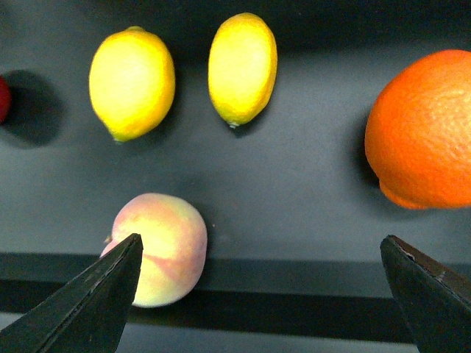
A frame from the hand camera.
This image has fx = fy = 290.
**Question:** What horizontal-and-vertical displacement aligns the gripper with the orange at (422,139)? [inches]
**Answer:** right by 4 inches / up by 0 inches

**Question:** Are you pointing at the peach at (158,250) closely enough that the miss is under 1 inch?
**Answer:** no

**Question:** Please report the distance between the lens and the orange at (422,139). [inches]
**Answer:** 6 inches

**Question:** Advance the TCP 5 inches along its approach direction: would it remain short of the peach at (158,250)?
**Answer:** no

